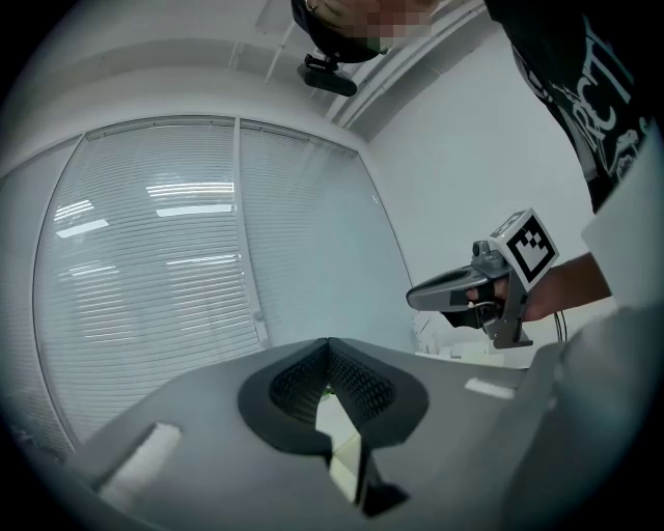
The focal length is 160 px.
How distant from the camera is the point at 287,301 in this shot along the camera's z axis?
2.045 feet

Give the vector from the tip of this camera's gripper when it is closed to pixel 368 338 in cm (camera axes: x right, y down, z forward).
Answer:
(19.3, 34.9, 67.8)

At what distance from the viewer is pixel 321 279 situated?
0.737m

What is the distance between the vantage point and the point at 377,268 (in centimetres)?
97.7

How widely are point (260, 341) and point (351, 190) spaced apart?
3.533ft

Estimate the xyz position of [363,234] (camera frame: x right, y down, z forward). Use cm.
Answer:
(20.9, -19.4, 99.8)

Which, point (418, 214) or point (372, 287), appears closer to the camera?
point (372, 287)

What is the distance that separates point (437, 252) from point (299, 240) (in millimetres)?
994

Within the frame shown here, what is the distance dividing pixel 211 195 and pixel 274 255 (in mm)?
387

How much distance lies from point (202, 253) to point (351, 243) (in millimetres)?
734

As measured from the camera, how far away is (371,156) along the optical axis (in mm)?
1423

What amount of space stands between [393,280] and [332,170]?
2.944 ft

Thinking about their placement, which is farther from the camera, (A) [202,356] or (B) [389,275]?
(B) [389,275]

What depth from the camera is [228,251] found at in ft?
1.754

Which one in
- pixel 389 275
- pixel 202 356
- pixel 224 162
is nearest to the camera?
pixel 202 356

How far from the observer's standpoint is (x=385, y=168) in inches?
51.96

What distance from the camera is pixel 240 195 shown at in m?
0.616

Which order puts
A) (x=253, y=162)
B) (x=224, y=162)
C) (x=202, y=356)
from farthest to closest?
(x=253, y=162), (x=224, y=162), (x=202, y=356)

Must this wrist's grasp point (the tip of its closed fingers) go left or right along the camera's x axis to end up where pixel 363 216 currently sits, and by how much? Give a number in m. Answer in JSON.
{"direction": "right", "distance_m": 0.216}

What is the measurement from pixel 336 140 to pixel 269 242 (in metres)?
1.133

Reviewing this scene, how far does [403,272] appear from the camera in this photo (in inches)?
44.80

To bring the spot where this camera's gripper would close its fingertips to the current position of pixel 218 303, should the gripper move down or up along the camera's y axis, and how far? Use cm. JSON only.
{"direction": "down", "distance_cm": 8.3}

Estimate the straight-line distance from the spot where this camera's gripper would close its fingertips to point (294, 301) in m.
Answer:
0.560

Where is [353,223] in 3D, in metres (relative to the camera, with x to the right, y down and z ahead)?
(0.138, -0.263, 0.975)

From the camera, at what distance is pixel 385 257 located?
105.9cm

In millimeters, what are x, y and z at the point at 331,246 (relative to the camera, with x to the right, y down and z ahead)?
(-1, -97, 825)
